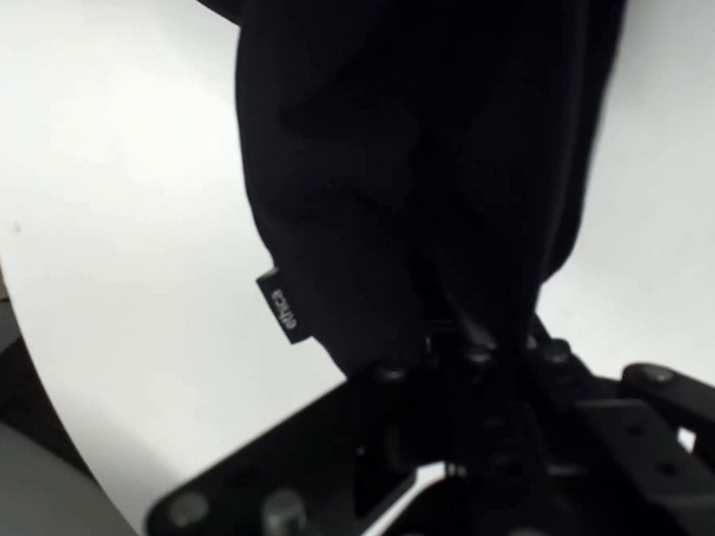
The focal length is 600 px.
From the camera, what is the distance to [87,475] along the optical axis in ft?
2.128

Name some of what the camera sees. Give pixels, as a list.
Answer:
- small tag (281,306)

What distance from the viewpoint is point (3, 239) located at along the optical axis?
358mm

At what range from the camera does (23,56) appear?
325 mm

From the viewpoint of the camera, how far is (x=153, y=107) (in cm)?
33.2

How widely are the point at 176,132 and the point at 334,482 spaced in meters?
0.277

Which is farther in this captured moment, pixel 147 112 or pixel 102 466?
pixel 102 466

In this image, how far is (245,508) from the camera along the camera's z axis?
0.087 metres

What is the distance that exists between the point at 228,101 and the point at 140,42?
55 mm

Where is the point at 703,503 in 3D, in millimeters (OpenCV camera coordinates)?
(46, 31, 79)

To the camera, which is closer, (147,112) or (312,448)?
(312,448)

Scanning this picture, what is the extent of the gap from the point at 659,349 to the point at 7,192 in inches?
15.74

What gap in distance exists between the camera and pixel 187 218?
0.351 meters

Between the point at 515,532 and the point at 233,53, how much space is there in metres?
0.300

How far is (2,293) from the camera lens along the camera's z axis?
1296 mm

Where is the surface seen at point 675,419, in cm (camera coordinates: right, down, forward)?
(6.0, 2.9, 11.4)

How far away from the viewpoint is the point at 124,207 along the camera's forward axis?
35.0cm
